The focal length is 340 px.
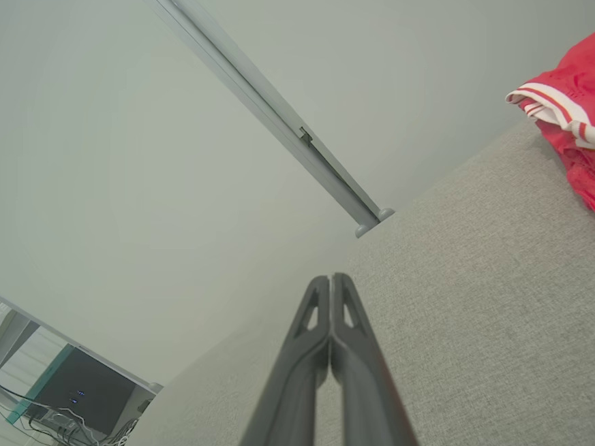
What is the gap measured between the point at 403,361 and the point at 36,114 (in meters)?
0.956

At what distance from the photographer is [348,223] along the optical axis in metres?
0.828

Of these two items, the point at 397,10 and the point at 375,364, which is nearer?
the point at 375,364

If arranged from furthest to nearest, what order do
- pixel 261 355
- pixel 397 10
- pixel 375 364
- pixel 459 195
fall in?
pixel 397 10 > pixel 261 355 > pixel 459 195 > pixel 375 364

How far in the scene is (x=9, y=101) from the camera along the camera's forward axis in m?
0.816

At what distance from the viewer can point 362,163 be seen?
0.751m

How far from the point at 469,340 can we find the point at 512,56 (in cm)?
62.7

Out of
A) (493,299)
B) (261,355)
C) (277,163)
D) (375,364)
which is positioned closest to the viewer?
(375,364)

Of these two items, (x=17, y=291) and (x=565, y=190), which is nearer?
(x=565, y=190)

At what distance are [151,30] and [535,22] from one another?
2.365ft

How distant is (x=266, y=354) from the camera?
41.7 centimetres

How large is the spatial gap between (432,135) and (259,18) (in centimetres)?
40.6

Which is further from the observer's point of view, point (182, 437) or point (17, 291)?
point (17, 291)

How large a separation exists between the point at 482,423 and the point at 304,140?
2.174 ft

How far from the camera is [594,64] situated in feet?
0.814

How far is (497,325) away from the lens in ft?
0.690

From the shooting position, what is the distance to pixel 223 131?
30.45 inches

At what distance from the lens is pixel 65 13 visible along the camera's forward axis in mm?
716

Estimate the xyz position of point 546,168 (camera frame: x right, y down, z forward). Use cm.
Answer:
(22.5, -5.0, 28.9)

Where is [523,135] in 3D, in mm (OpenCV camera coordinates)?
(253, -100, 364)

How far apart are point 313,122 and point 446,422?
63.8cm

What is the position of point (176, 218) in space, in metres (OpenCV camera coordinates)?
(-0.309, -0.011, 0.889)

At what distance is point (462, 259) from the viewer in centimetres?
28.0
